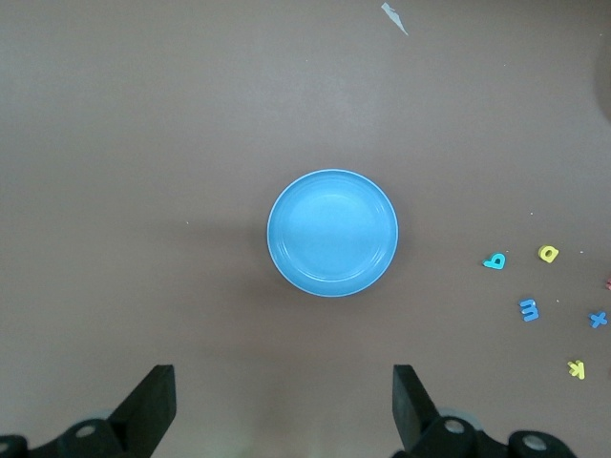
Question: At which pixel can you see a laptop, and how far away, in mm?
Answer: not in this picture

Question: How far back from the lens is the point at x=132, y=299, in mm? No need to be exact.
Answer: 600 millimetres

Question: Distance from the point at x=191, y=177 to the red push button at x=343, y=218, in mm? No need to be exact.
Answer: red push button not found

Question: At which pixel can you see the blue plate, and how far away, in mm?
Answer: x=331, y=233, 573 millimetres

